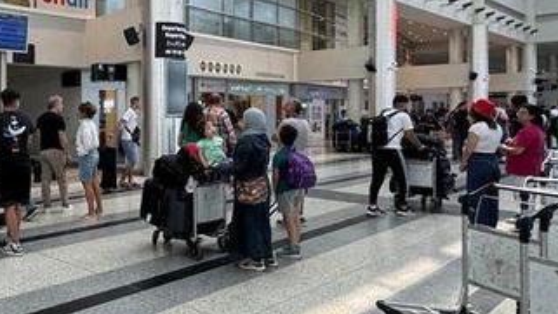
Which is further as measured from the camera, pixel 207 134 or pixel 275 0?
pixel 275 0

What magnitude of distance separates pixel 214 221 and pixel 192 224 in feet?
0.98

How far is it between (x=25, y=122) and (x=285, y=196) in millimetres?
2603

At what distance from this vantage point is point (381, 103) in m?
17.3

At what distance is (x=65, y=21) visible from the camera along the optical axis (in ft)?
40.2

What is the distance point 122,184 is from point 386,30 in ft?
34.9

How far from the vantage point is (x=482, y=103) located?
6.12 m

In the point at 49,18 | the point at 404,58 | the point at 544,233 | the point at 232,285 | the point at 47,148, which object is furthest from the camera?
the point at 404,58

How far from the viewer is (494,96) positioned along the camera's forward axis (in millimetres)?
30112

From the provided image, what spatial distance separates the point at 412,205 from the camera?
8751 millimetres

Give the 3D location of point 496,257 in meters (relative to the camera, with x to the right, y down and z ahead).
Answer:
(1.06, 0.50, 3.11)

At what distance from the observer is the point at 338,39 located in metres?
23.6

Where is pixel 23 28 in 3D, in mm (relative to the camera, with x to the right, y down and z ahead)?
(-4568, -2310, 9546)

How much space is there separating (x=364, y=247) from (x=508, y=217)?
2658mm

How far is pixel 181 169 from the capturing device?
5.28 meters

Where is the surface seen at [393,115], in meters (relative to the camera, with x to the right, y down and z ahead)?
(1.41, -0.54, 7.58)

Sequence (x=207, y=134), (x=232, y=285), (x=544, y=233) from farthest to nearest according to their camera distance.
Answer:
(x=207, y=134) > (x=232, y=285) > (x=544, y=233)

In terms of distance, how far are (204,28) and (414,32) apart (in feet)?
46.1

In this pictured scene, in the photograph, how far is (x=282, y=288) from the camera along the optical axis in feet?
14.9

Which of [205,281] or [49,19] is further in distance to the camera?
[49,19]

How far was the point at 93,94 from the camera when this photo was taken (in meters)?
13.6

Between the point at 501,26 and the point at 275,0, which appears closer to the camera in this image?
the point at 275,0

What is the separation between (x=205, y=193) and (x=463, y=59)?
21783mm
